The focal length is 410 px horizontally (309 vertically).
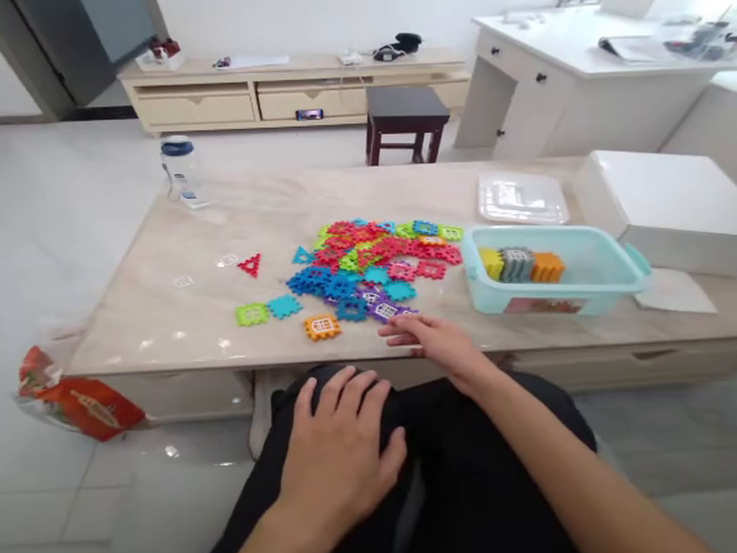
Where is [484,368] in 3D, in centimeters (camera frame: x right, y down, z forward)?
(12.0, 12.5, 47.6)

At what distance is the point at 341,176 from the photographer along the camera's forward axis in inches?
41.89

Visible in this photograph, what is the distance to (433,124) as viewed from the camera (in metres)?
1.404

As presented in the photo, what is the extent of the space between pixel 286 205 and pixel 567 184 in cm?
68.0

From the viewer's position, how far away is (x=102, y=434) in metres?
0.948

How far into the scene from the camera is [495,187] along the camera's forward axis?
1.002 meters

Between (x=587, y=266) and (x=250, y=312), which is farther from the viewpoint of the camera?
(x=587, y=266)

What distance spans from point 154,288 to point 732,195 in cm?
110.8

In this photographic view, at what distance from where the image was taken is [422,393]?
585mm

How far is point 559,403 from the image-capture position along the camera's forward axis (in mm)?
556

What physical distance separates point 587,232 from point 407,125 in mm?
923

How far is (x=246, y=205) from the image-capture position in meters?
0.937

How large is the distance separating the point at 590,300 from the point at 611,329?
85 mm

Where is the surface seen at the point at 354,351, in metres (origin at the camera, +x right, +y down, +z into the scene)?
(-0.026, 0.150, 0.671)

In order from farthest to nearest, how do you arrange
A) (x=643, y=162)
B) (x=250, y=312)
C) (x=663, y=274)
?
(x=643, y=162) > (x=663, y=274) > (x=250, y=312)

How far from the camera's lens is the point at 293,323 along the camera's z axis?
2.291 ft

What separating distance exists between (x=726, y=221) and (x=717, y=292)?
0.169 m

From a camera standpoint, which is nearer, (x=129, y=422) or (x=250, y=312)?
(x=250, y=312)

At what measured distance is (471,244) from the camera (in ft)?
2.286

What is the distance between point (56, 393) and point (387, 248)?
2.428 ft

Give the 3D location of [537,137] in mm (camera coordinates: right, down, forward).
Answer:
(524, -575, 1253)

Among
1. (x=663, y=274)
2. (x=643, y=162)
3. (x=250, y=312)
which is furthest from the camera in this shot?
(x=643, y=162)
